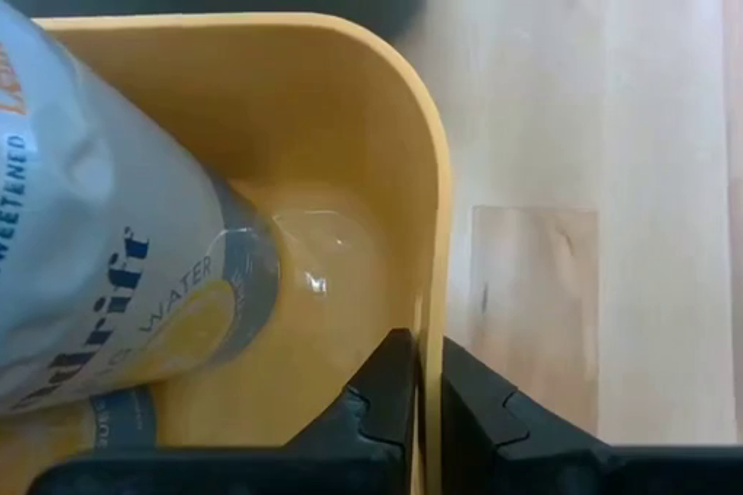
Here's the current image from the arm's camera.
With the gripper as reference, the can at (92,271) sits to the left.
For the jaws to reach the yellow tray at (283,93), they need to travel 3.2 cm to the left, 5.6 cm up and 2.6 cm forward.
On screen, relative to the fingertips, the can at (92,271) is higher.
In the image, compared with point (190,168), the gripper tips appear lower.
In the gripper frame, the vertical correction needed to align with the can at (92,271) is 3.0 cm up.
